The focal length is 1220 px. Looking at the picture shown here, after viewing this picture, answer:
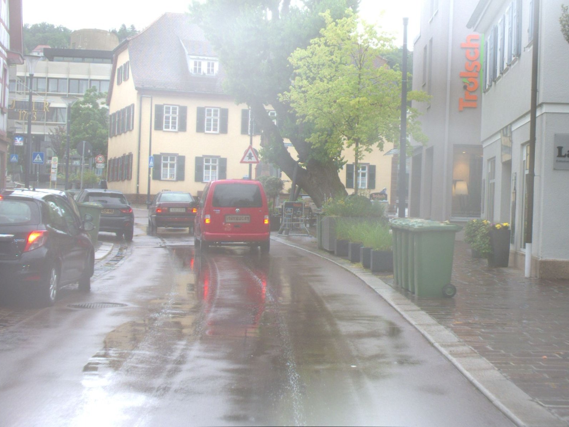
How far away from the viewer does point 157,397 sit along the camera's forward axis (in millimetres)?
9075

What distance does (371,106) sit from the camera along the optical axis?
1192 inches

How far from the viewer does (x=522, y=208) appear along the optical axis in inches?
1115

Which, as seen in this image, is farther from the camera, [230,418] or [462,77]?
[462,77]

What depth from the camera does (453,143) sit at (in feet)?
125

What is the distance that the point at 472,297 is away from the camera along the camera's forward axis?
57.8 ft

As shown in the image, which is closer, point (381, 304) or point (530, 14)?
point (381, 304)

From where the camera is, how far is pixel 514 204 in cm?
2829

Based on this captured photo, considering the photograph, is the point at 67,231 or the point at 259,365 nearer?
the point at 259,365

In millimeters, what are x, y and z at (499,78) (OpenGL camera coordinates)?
(5685, 3544, -32108)

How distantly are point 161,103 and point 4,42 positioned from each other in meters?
38.4

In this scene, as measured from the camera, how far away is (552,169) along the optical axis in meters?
21.5

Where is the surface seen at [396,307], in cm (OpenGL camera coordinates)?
(151, -127, -1646)

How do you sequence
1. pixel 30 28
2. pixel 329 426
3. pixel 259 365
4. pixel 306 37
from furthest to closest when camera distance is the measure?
pixel 30 28 → pixel 306 37 → pixel 259 365 → pixel 329 426

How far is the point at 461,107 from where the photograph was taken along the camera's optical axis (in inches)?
1499

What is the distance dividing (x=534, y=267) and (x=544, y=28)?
4.60 metres

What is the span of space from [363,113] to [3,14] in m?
13.0

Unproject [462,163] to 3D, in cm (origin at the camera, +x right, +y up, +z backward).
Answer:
(556, 157, -3812)

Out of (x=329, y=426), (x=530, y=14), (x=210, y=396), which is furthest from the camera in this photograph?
(x=530, y=14)

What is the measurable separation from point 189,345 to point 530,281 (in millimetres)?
10037

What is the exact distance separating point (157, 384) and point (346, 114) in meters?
21.5

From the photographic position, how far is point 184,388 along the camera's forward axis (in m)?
9.48

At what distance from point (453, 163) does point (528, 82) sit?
1312 cm
